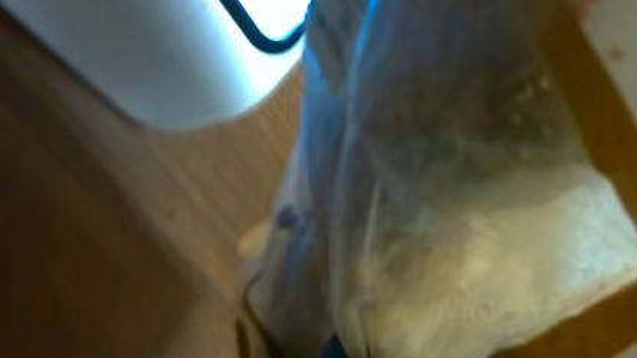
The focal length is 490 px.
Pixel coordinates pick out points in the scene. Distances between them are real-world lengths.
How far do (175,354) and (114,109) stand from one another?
0.111m

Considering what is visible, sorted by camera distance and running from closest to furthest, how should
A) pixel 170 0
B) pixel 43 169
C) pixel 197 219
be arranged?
pixel 170 0 → pixel 43 169 → pixel 197 219

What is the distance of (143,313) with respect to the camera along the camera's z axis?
8.67 inches

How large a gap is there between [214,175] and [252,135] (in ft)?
0.111

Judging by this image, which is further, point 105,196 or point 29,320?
point 105,196

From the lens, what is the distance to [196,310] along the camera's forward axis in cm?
24.3

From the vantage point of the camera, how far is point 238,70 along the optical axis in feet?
0.619

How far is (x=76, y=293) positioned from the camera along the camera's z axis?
0.198m

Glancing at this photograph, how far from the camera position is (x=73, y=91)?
7.76 inches

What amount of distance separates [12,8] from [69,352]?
12.4 centimetres

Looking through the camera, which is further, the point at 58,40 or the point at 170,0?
the point at 58,40

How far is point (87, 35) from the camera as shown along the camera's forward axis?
0.625 feet

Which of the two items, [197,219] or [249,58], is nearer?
[249,58]

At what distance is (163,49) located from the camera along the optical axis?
0.189m

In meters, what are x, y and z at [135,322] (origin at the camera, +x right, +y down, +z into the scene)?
(-0.076, 0.060, 0.218)

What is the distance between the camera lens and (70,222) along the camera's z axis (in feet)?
0.643

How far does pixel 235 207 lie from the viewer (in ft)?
0.865

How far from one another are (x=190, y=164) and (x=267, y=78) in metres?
0.067

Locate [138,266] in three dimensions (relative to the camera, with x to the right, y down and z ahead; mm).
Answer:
(-75, 37, 219)

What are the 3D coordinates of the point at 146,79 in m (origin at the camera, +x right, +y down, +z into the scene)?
(-0.068, -0.040, 0.206)

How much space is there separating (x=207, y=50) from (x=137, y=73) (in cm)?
3.8

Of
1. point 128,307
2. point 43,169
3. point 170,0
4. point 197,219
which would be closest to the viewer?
point 170,0

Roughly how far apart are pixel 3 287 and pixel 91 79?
0.264 ft
